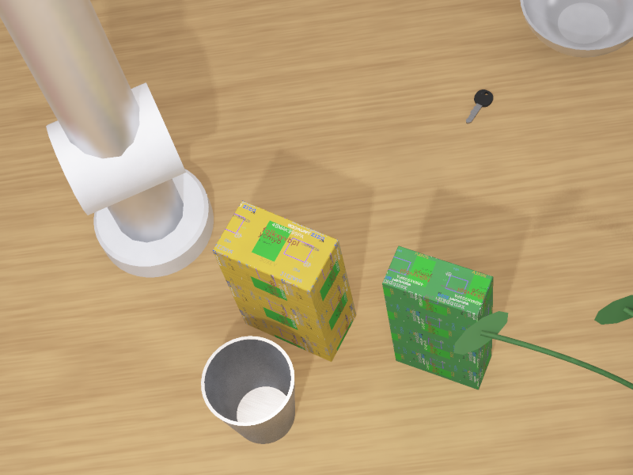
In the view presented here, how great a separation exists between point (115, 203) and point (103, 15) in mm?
348

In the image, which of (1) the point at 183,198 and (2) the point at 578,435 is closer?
(2) the point at 578,435

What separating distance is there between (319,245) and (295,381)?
7.43 inches

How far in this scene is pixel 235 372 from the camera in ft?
3.788

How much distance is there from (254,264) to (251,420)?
19.2cm

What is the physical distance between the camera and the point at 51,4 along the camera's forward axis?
0.945 metres

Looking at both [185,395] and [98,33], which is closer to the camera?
[98,33]

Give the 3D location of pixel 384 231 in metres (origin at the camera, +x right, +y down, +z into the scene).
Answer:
(0.071, -0.006, 1.258)

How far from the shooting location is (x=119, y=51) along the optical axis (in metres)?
1.405

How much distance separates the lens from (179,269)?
1.261m

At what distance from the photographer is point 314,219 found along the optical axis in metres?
1.275

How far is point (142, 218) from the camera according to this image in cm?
120.3

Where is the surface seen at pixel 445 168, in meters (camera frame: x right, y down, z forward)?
(0.137, -0.074, 1.283)

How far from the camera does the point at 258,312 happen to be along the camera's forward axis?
1.174 metres

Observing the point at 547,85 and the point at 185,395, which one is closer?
the point at 185,395

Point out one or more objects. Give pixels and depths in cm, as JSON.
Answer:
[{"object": "box", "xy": [437, 314], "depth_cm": 103.9}]

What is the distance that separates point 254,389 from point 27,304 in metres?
0.268

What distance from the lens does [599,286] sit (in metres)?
1.202
